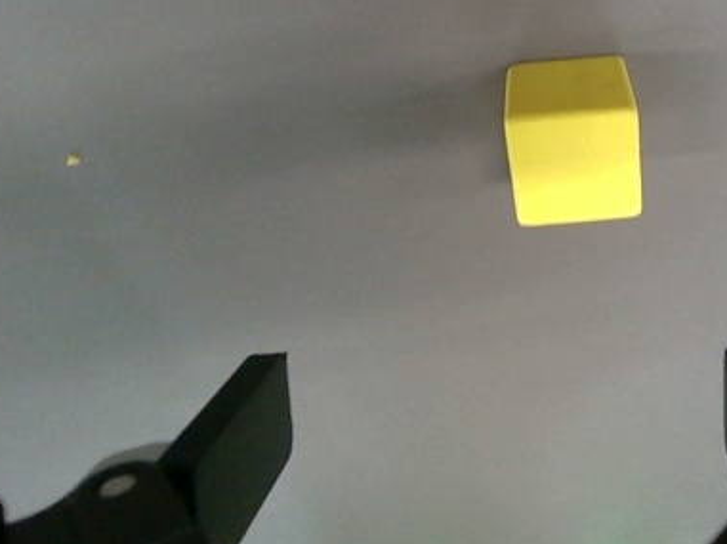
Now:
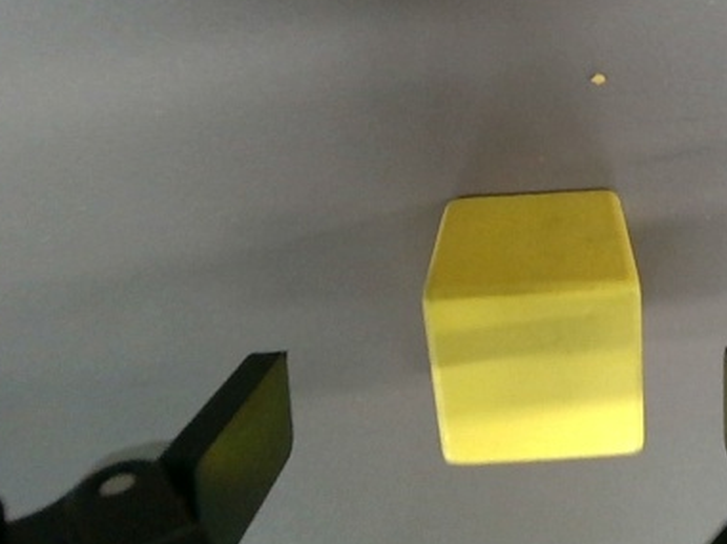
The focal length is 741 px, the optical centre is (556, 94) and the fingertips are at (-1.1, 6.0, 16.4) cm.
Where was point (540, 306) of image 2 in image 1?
[577, 125]
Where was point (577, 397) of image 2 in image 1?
[600, 182]
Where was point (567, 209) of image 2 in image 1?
[590, 67]
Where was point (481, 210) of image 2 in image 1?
[533, 70]
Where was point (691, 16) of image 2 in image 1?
out of view
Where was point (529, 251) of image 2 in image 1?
[567, 93]
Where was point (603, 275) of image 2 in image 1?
[615, 106]
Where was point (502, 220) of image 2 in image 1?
[547, 75]
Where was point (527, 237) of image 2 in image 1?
[565, 85]
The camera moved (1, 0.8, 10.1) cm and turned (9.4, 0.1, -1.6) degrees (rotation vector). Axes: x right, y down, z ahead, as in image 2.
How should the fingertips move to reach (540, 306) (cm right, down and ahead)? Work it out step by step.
Match in image 1: (577, 125)
Lens distortion: small
Without the rotation = (577, 125) rotated by (-9.4, -0.1, 1.6) degrees = (574, 249)
Shift in y = 249 − 306 = -57 px
Pixels from centre = 249 − 94 = 155 px
Depth = (focal length × move down − pixels from centre × move ahead) / shift = (741 × 0.8 − 155 × 10.1) / (-57) = (592.8 − 1565.5) / (-57) = -972.7 / (-57) = 17.1 cm
Right of the camera = (x − centre x) × depth / focal length = (540 − 556) × 17.1 / 741 = -0.4 cm
Down from the camera = (y − centre y) × depth / focal length = (306 − 94) × 17.1 / 741 = 4.9 cm
Offset = (right, down, depth) − fingertips = (-0.4, 4.9, 17.1) − (-1.1, 6.0, 16.4) = (0.7, -1.1, 0.7) cm
Between the fingers? maybe
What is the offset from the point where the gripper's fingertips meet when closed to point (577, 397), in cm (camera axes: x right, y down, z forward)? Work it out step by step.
Match in image 1: (600, 182)
Lens distortion: small
Without the rotation = (600, 182) rotated by (-9.4, -0.1, 1.6) degrees = (596, 310)
Shift in y = 310 − 397 = -87 px
Pixels from centre = 310 − 94 = 216 px
Depth = (focal length × move down − pixels from centre × move ahead) / shift = (741 × 0.8 − 216 × 10.1) / (-87) = (592.8 − 2181.6) / (-87) = -1588.8 / (-87) = 18.3 cm
Right of the camera = (x − centre x) × depth / focal length = (577 − 556) × 18.3 / 741 = 0.5 cm
Down from the camera = (y − centre y) × depth / focal length = (397 − 94) × 18.3 / 741 = 7.5 cm
Offset = (right, down, depth) − fingertips = (0.5, 7.5, 18.3) − (-1.1, 6.0, 16.4) = (1.6, 1.5, 1.9) cm
Between the fingers? no
